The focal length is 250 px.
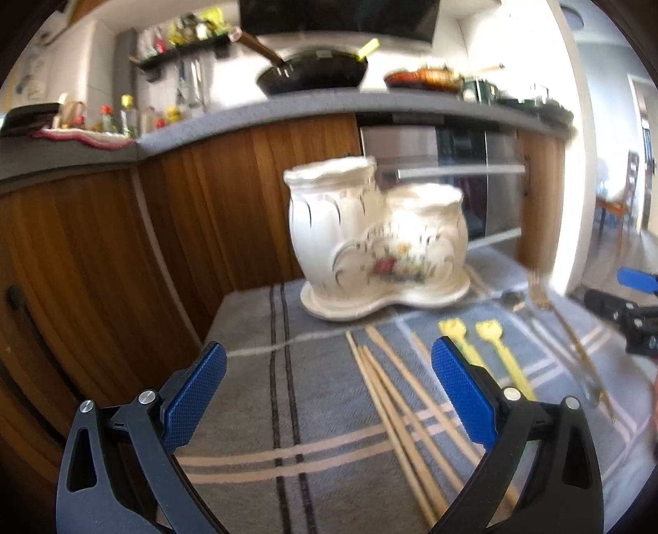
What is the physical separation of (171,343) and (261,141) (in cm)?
43.7

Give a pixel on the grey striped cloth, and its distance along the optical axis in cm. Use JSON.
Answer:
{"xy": [295, 394], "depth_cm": 18.3}

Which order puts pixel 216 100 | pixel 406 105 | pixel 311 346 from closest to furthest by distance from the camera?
pixel 311 346
pixel 406 105
pixel 216 100

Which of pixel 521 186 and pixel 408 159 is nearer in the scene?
pixel 408 159

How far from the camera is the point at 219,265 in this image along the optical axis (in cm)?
50.8

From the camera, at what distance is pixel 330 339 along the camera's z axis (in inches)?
9.42

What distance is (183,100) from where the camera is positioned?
2.315ft

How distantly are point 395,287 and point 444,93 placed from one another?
2.799 feet

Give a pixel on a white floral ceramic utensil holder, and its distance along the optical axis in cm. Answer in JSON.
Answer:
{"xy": [370, 247], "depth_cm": 20.9}

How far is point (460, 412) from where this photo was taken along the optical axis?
0.075m

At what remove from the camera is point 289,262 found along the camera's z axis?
54.8cm

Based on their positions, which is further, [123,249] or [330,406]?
[123,249]

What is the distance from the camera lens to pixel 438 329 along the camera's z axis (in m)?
0.226

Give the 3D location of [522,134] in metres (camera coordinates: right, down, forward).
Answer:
(0.650, -0.462, 0.570)

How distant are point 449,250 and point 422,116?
61.6cm

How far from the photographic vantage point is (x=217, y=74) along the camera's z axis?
728mm

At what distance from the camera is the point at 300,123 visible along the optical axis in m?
0.434

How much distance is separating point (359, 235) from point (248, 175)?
0.345 metres

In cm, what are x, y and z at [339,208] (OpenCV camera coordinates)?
(0.8, -4.9, 19.6)
